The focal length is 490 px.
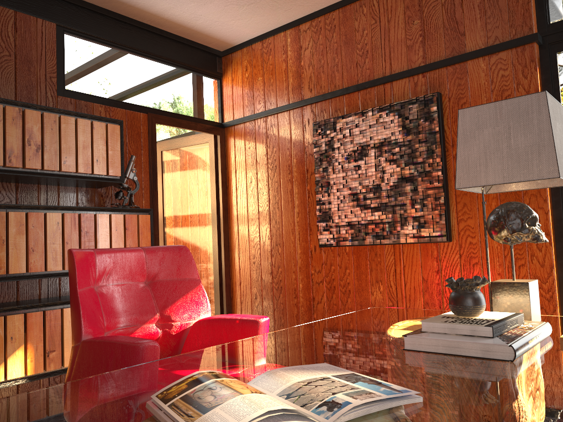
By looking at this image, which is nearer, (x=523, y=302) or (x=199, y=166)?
(x=523, y=302)

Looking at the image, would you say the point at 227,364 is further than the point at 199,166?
No

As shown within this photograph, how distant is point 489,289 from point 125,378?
124 cm

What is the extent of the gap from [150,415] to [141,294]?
4.26ft

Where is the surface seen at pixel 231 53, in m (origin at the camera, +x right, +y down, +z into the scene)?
(-0.42, -1.30, 4.05)

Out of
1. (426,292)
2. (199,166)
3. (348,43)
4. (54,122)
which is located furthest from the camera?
(199,166)

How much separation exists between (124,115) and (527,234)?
2.69m

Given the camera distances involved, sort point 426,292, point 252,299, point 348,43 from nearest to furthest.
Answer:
1. point 426,292
2. point 348,43
3. point 252,299

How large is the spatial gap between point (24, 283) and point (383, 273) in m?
2.13

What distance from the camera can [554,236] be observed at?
8.29 feet

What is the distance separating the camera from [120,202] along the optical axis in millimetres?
3289

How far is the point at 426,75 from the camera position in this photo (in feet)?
9.66

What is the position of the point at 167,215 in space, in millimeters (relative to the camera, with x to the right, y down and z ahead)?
(-1003, 41, 4315)

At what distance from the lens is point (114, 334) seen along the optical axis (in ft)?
6.48

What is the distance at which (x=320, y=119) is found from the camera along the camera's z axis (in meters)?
3.45

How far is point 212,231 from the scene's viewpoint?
404cm

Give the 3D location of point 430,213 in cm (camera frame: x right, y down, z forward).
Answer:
(86, 1, 284)

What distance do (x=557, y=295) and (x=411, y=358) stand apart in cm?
164

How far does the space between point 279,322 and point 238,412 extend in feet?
9.64

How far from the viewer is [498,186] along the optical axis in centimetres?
186

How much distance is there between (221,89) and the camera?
4115 millimetres

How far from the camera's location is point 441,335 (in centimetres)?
130

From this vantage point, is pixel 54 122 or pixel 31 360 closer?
pixel 31 360
